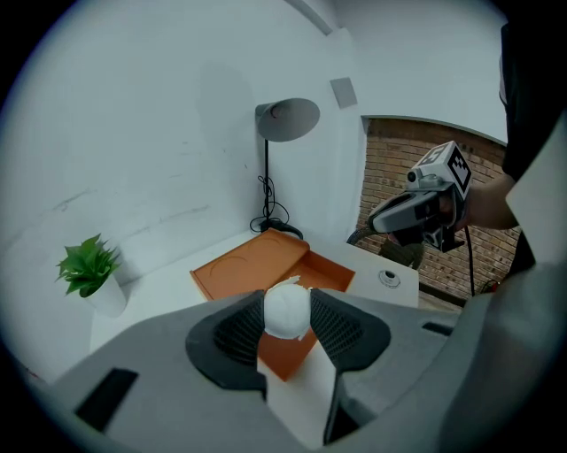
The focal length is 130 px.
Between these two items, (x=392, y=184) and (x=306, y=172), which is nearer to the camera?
(x=306, y=172)

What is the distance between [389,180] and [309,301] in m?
1.269

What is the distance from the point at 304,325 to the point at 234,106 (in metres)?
0.579

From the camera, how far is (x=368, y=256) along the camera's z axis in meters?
0.397

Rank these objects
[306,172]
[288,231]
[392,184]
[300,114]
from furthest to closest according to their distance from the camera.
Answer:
[392,184], [306,172], [288,231], [300,114]

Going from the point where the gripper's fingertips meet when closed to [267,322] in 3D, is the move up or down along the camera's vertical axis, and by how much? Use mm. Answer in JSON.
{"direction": "down", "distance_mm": 23}

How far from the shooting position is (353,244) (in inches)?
38.20

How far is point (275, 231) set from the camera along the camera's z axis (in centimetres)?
38.7

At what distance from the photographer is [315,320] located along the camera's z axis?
0.281 feet

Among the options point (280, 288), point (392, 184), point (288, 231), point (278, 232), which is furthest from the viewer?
point (392, 184)

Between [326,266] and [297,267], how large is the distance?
0.079 meters

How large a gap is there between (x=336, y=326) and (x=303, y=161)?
2.459 ft

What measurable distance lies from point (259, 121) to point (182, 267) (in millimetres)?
454

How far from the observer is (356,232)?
0.962m

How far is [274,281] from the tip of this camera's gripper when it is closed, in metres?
0.142

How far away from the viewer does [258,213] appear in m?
0.575

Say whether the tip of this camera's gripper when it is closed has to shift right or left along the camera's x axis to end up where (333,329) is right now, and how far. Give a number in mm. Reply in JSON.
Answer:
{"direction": "right", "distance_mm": 20}

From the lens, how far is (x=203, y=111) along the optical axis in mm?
291

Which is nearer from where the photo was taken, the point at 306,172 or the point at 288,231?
the point at 288,231

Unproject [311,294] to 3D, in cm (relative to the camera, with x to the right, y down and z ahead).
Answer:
(2.1, 5.4, 9.8)

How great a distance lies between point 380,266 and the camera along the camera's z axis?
0.349 m

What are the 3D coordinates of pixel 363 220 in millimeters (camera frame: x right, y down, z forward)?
(775, -48, 1203)

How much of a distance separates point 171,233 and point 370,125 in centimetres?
147.2

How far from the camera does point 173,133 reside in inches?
10.20

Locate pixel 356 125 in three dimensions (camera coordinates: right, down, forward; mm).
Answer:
(537, -754, 789)

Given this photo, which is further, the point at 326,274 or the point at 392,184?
the point at 392,184

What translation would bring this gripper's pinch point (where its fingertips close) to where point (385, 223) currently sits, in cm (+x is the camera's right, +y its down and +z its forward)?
(13.1, -5.6, 4.8)
